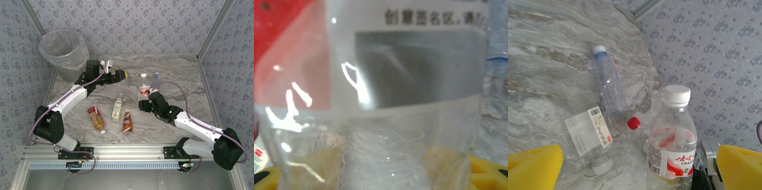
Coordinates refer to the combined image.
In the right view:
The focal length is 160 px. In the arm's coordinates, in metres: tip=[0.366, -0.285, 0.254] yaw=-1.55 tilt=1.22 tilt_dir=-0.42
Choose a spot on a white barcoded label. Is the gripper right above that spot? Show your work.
White barcoded label: at (589, 132)
Spot straight below the gripper: (515, 176)
Gap right in the picture: about 0.105 m
Gap up in the picture: about 0.095 m
Picture right, in the arm's axes = (cos(yaw), sin(yaw)) = (cos(-1.55), sin(-1.55)) = (0.021, -1.000)
Picture up, in the arm's axes = (-sin(yaw), cos(yaw)) = (1.000, 0.021)
Move = gap right * picture right + gap up * picture up = 0.105 * (0.021, -1.000) + 0.095 * (1.000, 0.021) = (0.097, -0.103) m
Target = tip + move = (0.366, -0.285) + (0.097, -0.103) = (0.463, -0.388) m
Distance to move = sqrt(0.097^2 + (-0.103)^2) = 0.141 m
Lined up (within 0.02 m)? 0.141 >= 0.02, so no
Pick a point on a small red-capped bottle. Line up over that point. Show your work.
Small red-capped bottle: at (633, 123)
Spot straight below the gripper: (515, 176)
Gap right in the picture: about 0.210 m
Gap up in the picture: about 0.140 m
Picture right, in the arm's axes = (cos(yaw), sin(yaw)) = (cos(-1.55), sin(-1.55)) = (0.021, -1.000)
Picture up, in the arm's axes = (-sin(yaw), cos(yaw)) = (1.000, 0.021)
Move = gap right * picture right + gap up * picture up = 0.210 * (0.021, -1.000) + 0.140 * (1.000, 0.021) = (0.144, -0.207) m
Target = tip + move = (0.366, -0.285) + (0.144, -0.207) = (0.510, -0.492) m
Distance to move = sqrt(0.144^2 + (-0.207)^2) = 0.252 m
Already lined up (within 0.02 m)? 0.252 >= 0.02, so no
